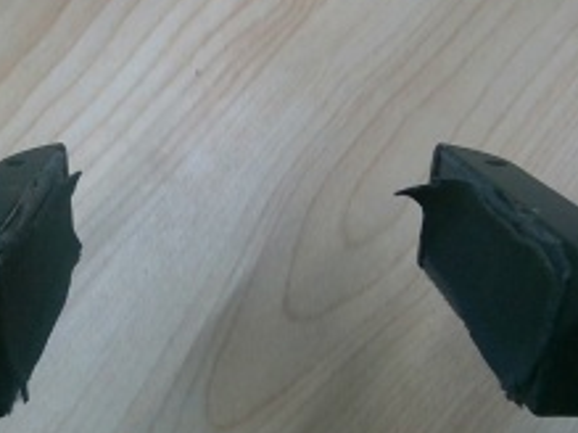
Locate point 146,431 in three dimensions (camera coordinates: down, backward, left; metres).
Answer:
(0.049, -0.129, 0.033)

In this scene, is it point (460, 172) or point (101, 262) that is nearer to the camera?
point (460, 172)

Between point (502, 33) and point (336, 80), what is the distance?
43 mm

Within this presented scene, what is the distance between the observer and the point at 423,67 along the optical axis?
150 mm

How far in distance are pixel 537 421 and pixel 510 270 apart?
5.3cm

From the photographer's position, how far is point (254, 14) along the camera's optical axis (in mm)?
160

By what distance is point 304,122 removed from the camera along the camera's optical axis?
0.486 ft

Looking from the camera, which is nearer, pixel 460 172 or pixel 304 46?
pixel 460 172

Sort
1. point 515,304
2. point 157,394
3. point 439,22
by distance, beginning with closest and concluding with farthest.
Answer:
point 515,304 < point 157,394 < point 439,22

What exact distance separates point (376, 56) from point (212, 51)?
4.4 centimetres

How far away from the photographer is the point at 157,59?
0.520ft

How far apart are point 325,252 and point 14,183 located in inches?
2.93

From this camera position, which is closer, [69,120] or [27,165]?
[27,165]

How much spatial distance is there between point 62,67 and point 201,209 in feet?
0.212

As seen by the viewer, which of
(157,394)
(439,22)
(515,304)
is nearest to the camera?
(515,304)

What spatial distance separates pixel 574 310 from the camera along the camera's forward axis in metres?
0.077

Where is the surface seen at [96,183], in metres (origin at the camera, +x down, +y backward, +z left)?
(-0.009, -0.148, 0.052)

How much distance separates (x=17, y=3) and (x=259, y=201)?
0.346 feet

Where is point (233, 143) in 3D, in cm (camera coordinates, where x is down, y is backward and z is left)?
(-1.9, -14.8, 1.5)

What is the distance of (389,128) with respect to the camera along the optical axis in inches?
5.73

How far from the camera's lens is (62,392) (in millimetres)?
133

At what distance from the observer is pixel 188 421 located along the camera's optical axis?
128 mm

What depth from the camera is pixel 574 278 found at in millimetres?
75
